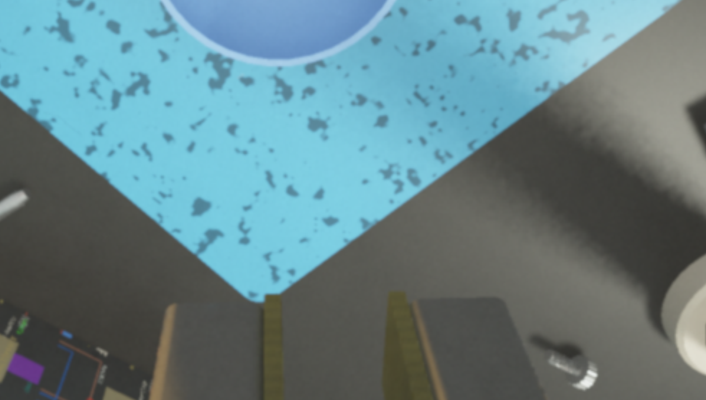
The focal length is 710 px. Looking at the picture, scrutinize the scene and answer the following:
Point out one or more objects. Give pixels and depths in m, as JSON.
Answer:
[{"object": "bolt", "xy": [574, 369], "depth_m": 0.465}, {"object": "plug", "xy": [2, 209], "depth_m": 0.374}]

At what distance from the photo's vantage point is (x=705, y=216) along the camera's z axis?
0.428 m

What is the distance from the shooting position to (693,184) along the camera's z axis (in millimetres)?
416

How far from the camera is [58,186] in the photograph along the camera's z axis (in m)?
0.380

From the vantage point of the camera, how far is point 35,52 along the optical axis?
339mm

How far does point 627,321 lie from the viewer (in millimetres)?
465

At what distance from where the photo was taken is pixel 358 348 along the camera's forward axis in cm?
46.0

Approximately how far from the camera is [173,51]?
13.61 inches
